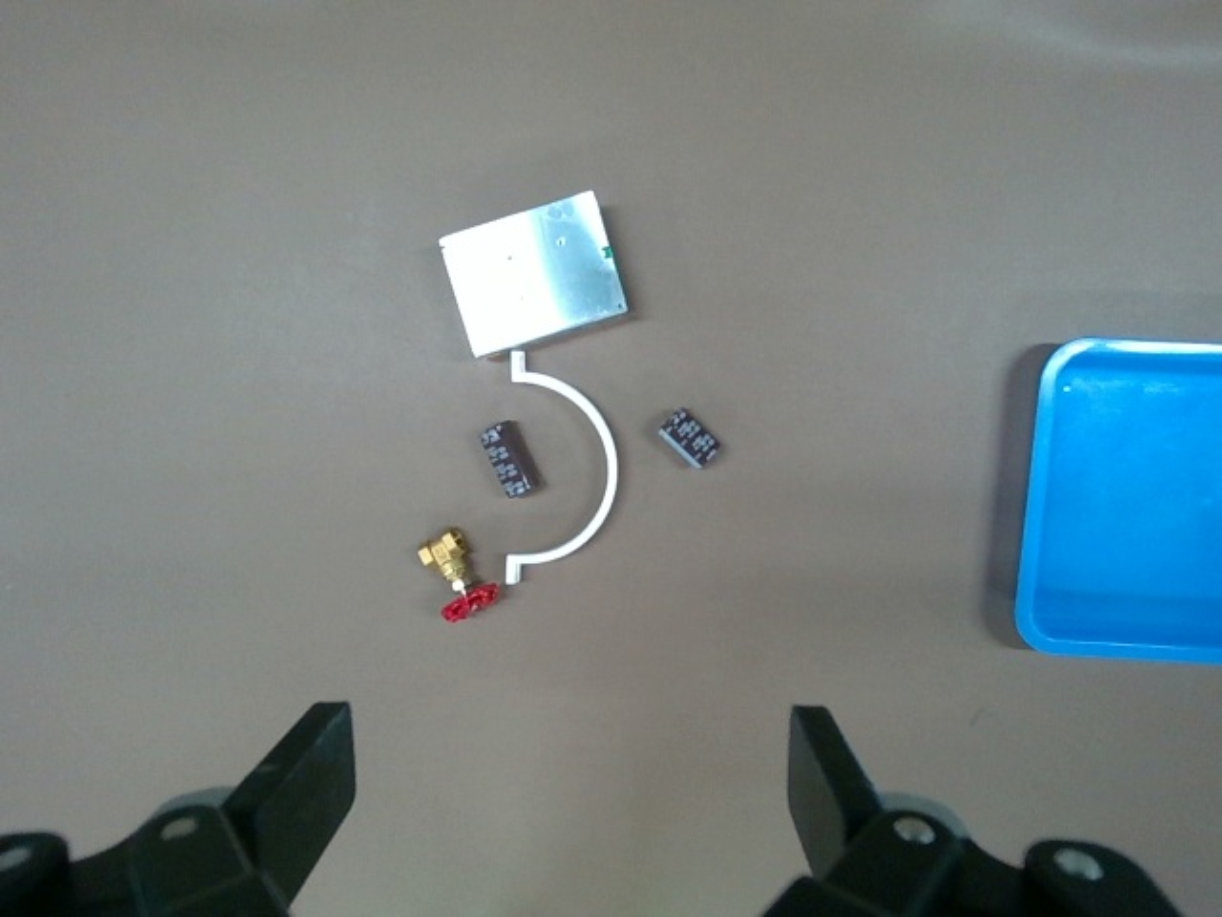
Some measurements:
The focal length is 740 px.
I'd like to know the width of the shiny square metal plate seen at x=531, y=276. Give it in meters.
About 0.131 meters.
